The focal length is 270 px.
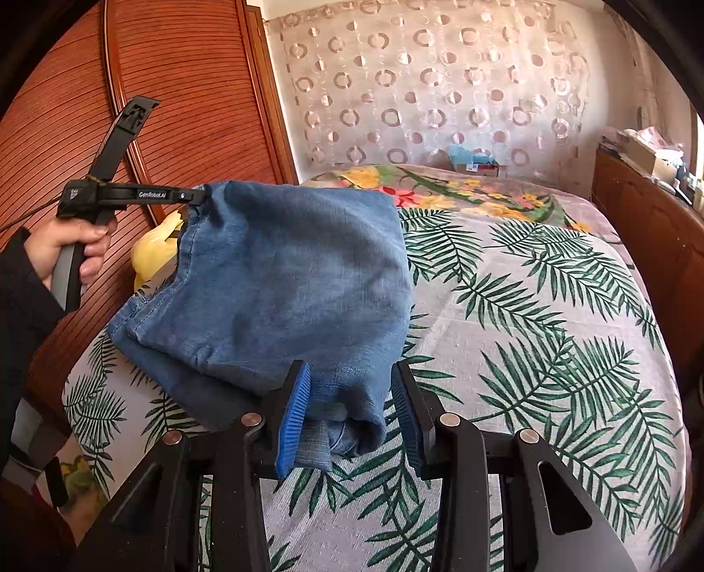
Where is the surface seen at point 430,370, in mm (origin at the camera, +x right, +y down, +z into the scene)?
(60, 50, 191)

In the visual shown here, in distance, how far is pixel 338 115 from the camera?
1.73 m

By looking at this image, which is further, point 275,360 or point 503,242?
point 503,242

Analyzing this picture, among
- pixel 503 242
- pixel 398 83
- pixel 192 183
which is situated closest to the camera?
pixel 503 242

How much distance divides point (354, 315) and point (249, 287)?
0.11 meters

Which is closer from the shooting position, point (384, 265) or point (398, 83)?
point (384, 265)

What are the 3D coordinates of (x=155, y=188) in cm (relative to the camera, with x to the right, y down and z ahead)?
(-17.3, -10.1, 18.8)

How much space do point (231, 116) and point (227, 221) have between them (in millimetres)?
945

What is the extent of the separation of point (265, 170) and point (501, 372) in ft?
4.16

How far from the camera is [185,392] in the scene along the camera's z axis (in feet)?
0.61

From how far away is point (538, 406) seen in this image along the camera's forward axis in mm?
148

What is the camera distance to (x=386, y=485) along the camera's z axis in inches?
5.32

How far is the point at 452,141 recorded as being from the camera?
1.58m

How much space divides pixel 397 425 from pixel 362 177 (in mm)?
1213

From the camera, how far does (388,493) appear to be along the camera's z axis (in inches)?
5.17

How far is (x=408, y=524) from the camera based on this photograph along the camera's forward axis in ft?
0.38

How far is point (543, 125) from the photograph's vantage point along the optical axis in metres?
1.18

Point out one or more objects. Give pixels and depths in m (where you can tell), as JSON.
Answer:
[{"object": "leaf-print bedspread", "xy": [528, 308], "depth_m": 0.215}, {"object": "wooden sideboard", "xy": [651, 211]}]
